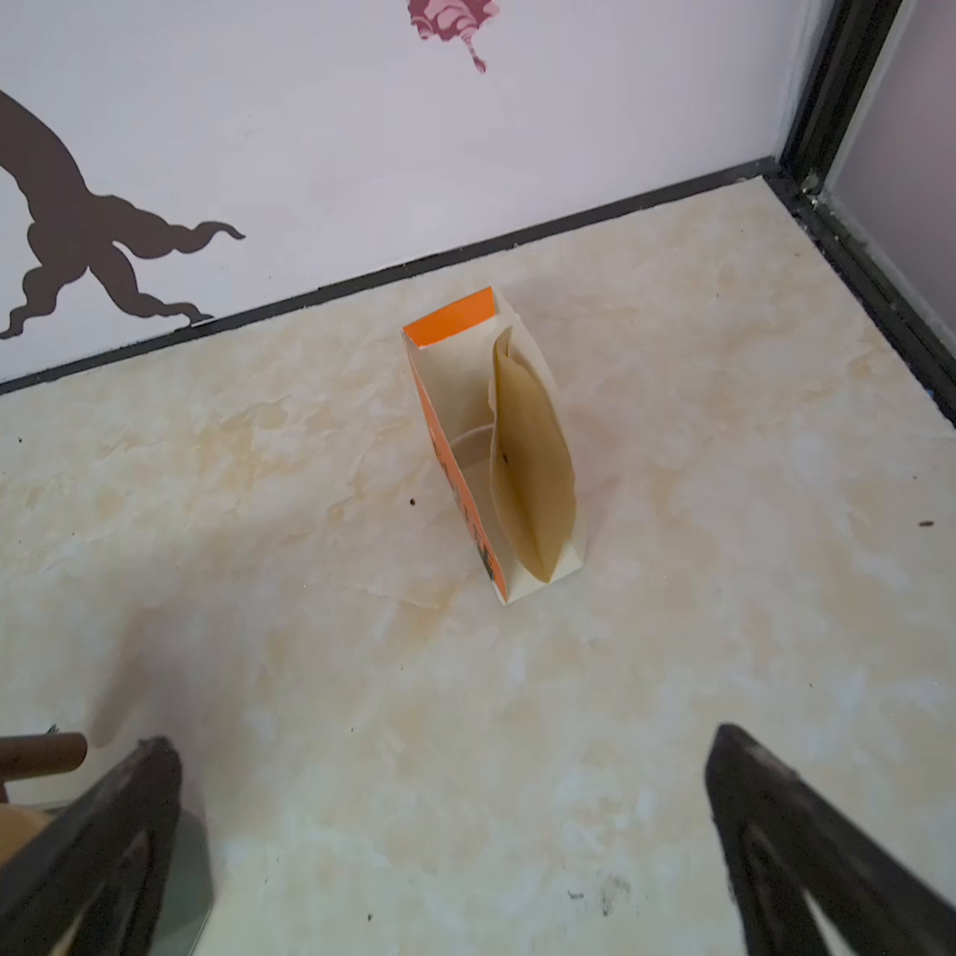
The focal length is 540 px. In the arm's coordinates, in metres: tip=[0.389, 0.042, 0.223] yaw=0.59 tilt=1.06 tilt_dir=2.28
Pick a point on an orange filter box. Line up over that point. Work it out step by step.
Orange filter box: pixel (487, 386)
Going straight down, the gripper lands at: (527, 805)
Error right in the picture ≈ 0.002 m
Error up in the picture ≈ 0.181 m
Picture right, in the arm's axes = (cos(yaw), sin(yaw)) = (cos(0.59), sin(0.59)) = (0.831, 0.556)
Picture up, in the arm's axes = (-sin(yaw), cos(yaw)) = (-0.556, 0.831)
Move = error right × picture right + error up × picture up = 0.002 × (0.831, 0.556) + 0.181 × (-0.556, 0.831) = (-0.099, 0.152) m
Target = tip + move = (0.389, 0.042) + (-0.099, 0.152) = (0.290, 0.194) m
Length of the move = √((-0.099)² + 0.152²) = 0.181 m
Lined up before moving (within 0.02 m)? 0.181 ≥ 0.02, so no
